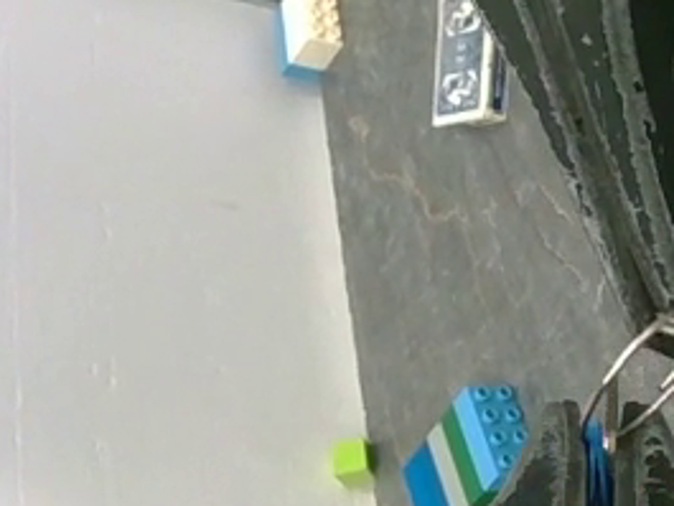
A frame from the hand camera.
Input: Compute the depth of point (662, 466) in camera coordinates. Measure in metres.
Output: 0.112 m.
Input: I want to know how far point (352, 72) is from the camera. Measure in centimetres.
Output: 92.5 cm.
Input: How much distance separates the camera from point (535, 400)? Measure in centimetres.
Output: 65.8 cm, roughly.
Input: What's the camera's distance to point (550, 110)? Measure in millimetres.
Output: 135 mm.
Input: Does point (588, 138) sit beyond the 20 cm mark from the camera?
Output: No
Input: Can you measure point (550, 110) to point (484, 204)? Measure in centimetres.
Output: Approximately 59.7 cm.
